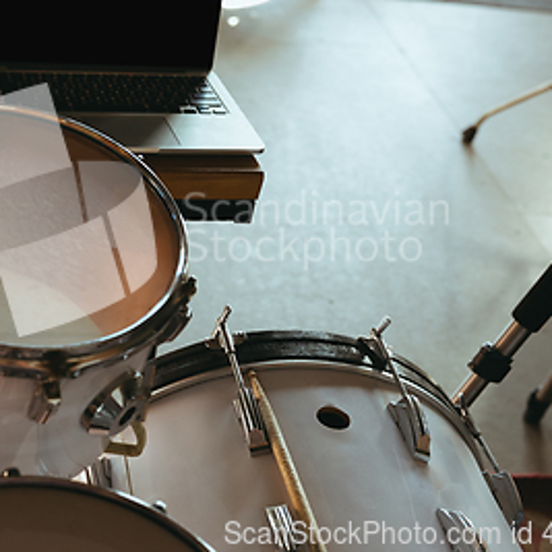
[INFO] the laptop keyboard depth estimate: 1.70 metres.
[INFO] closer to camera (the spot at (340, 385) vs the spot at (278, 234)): The spot at (340, 385).
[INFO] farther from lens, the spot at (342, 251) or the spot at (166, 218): The spot at (342, 251).
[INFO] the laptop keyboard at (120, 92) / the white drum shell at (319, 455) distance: 0.64 metres.
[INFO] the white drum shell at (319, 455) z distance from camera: 1.24 metres.
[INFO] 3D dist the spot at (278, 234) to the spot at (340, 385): 0.97 metres.
